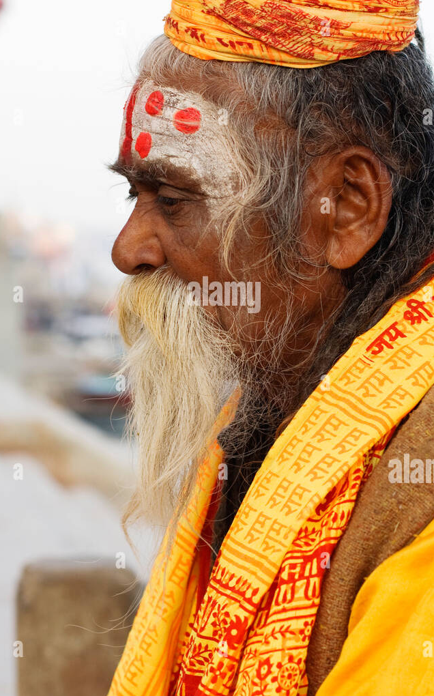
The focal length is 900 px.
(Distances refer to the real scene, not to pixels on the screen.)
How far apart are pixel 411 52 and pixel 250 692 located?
1340mm

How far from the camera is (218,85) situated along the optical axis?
1.85 meters

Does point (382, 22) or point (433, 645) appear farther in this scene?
point (382, 22)

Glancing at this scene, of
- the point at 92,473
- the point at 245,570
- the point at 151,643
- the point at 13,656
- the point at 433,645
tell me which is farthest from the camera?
the point at 92,473

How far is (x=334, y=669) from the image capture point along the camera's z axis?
1.51m

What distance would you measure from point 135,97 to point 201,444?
77 centimetres

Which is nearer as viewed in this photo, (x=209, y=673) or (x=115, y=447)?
(x=209, y=673)

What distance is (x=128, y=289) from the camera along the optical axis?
2.02 m

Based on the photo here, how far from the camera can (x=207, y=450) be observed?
80.0 inches

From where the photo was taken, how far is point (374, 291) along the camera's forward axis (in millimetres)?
1863

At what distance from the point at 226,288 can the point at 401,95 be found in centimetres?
55

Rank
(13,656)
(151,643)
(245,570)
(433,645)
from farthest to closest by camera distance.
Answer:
(13,656), (151,643), (245,570), (433,645)

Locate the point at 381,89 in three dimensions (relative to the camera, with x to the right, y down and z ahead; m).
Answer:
(0.34, -0.54, 1.86)

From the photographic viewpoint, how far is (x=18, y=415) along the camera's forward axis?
478 inches

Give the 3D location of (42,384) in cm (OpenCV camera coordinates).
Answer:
(-462, 97, 2402)

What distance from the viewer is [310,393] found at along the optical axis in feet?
6.31

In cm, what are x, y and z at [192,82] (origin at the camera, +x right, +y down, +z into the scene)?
(-5, -55, 187)

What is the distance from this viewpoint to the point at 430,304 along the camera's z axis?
1.75 meters

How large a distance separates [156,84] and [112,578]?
8.27ft

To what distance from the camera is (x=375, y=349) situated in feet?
5.66

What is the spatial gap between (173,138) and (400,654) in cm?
109

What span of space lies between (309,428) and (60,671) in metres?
2.58

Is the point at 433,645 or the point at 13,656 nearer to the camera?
the point at 433,645
